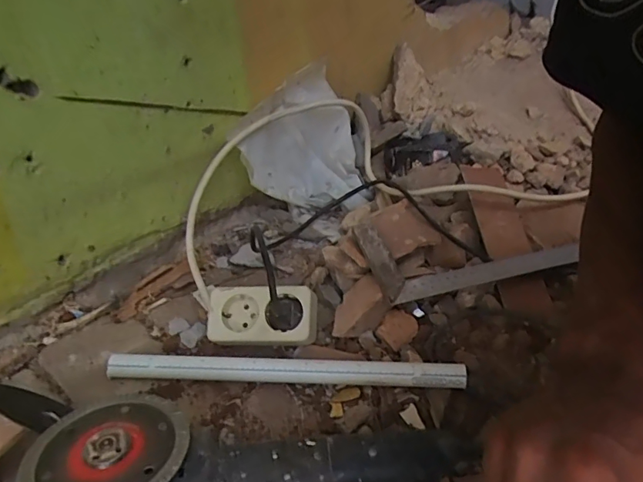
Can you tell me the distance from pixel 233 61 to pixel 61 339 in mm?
366

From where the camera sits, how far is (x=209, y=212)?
2.131ft

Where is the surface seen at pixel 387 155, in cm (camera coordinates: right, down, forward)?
(9.9, -12.7, 71.1)

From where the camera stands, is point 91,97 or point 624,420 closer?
point 624,420

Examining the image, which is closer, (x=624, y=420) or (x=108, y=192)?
(x=624, y=420)

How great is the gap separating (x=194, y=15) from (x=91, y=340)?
35.3cm

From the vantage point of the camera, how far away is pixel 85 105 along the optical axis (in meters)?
0.471

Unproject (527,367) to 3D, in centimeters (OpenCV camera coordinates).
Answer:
(20.5, 12.6, 45.9)

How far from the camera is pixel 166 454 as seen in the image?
317 mm

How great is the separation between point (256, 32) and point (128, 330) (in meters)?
0.374

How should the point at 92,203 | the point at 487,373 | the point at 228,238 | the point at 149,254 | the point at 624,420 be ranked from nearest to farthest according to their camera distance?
the point at 624,420
the point at 487,373
the point at 92,203
the point at 149,254
the point at 228,238

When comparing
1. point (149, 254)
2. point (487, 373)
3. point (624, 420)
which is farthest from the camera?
point (149, 254)

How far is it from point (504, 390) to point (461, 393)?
43 millimetres

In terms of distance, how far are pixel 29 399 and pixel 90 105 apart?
27.0 centimetres

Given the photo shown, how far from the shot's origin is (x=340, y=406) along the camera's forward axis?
1.447ft

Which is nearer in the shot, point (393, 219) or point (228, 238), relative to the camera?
point (393, 219)

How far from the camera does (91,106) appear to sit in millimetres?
476

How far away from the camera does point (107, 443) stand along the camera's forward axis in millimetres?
319

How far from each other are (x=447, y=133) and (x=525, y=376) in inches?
15.51

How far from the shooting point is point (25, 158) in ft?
1.479

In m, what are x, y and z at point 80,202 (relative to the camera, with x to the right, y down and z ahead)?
(-0.244, -0.039, 0.505)

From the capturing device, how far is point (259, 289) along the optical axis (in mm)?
488

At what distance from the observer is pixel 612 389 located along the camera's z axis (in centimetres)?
22.4
